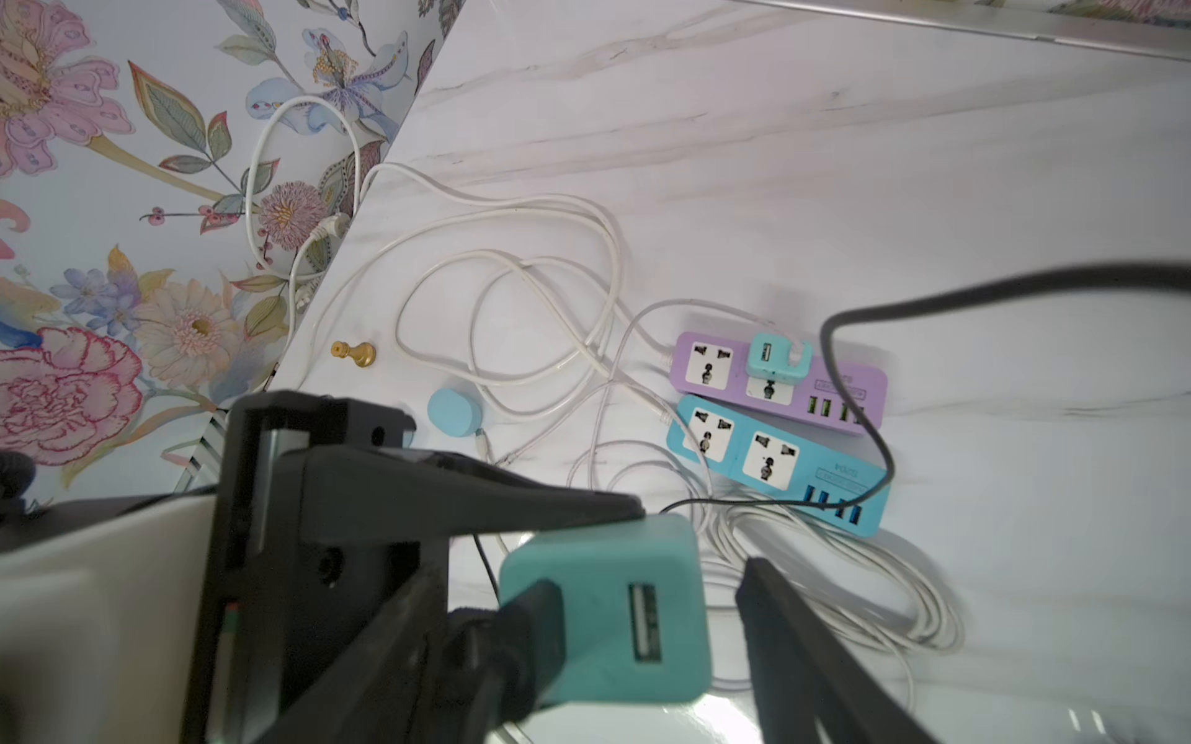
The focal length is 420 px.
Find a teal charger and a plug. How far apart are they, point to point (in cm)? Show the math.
Teal charger: at (626, 575), depth ~ 9.4 cm
Plug: at (775, 363), depth ~ 29.7 cm
Offset across the image ~ 13.6 cm
Depth offset = 29.7 - 9.4 = 20.3 cm
Distance = sqrt(offset across the image**2 + depth offset**2) = sqrt(13.6**2 + 20.3**2) = 24.4 cm
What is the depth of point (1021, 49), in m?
0.349
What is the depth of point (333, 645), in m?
0.103
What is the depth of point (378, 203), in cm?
56.3
